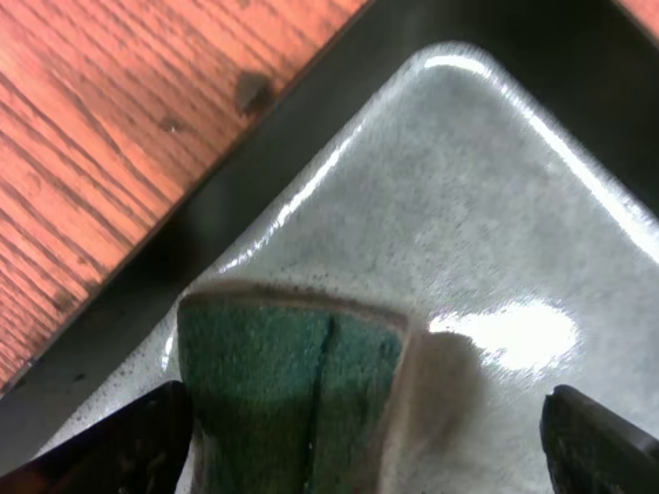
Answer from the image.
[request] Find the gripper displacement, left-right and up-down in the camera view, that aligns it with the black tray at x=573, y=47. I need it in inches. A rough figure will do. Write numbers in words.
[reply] Right by two inches; up by three inches
